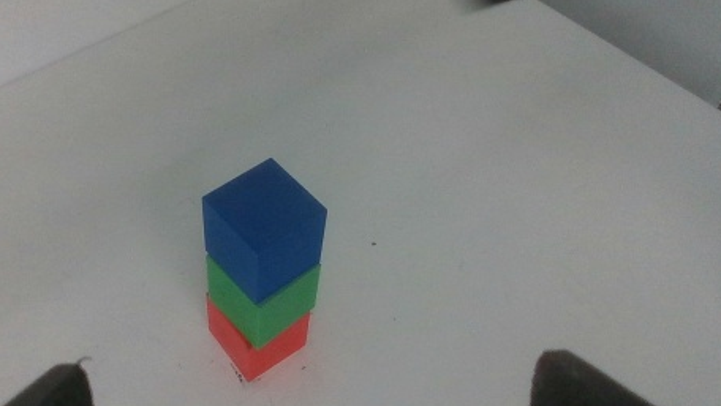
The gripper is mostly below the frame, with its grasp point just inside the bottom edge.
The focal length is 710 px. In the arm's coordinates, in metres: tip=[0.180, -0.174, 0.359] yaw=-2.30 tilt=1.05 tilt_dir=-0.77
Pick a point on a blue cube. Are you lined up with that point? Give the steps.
Blue cube: at (264, 217)
Spot straight below the gripper: below the picture
Error right in the picture ≈ -0.005 m
Error up in the picture ≈ 0.194 m
Picture right, in the arm's axes = (cos(yaw), sin(yaw)) = (cos(-2.30), sin(-2.30)) = (-0.666, -0.746)
Picture up, in the arm's axes = (-sin(yaw), cos(yaw)) = (0.746, -0.666)
Move = error right × picture right + error up × picture up = -0.005 × (-0.666, -0.746) + 0.194 × (0.746, -0.666) = (0.148, -0.125) m
New position = tip + move = (0.180, -0.174) + (0.148, -0.125) = (0.328, -0.299) m
Length of the move = √(0.148² + (-0.125)²) = 0.194 m
Lined up (within 0.02 m)? 0.194 ≥ 0.02, so no
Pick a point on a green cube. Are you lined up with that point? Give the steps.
Green cube: at (261, 321)
Spot straight below the gripper: below the picture
Error right in the picture ≈ -0.006 m
Error up in the picture ≈ 0.170 m
Picture right, in the arm's axes = (cos(yaw), sin(yaw)) = (cos(-2.30), sin(-2.30)) = (-0.666, -0.746)
Picture up, in the arm's axes = (-sin(yaw), cos(yaw)) = (0.746, -0.666)
Move = error right × picture right + error up × picture up = -0.006 × (-0.666, -0.746) + 0.170 × (0.746, -0.666) = (0.131, -0.109) m
New position = tip + move = (0.180, -0.174) + (0.131, -0.109) = (0.311, -0.283) m
Length of the move = √(0.131² + (-0.109)²) = 0.170 m
Lined up (within 0.02 m)? 0.170 ≥ 0.02, so no
